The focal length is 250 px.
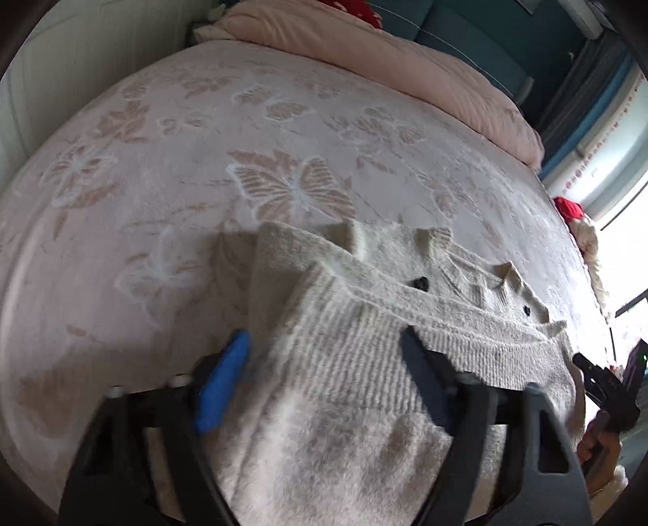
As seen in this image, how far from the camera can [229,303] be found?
16.5 centimetres

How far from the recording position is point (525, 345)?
8.87 inches

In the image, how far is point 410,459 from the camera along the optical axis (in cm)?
12.6

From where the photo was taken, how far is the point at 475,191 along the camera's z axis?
437 mm

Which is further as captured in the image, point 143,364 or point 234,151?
point 234,151

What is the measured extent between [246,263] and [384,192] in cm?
19.9

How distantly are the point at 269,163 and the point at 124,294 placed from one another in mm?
194

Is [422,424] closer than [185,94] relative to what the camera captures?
Yes

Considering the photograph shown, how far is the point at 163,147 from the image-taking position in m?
0.213

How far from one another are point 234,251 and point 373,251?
116 mm

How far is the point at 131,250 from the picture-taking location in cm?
15.2

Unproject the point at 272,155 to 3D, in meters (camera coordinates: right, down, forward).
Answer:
(-0.059, -0.125, 0.261)

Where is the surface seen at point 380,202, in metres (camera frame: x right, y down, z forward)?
(0.065, -0.076, 0.286)

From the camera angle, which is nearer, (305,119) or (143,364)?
(143,364)

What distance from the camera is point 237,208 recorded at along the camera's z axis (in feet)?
0.681

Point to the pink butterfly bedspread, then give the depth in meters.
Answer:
[203,162], 0.221 meters

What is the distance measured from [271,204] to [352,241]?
82mm

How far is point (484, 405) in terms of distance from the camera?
56 mm

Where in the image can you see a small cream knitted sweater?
(365,340)

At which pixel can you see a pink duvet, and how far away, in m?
(405, 69), 0.620 m
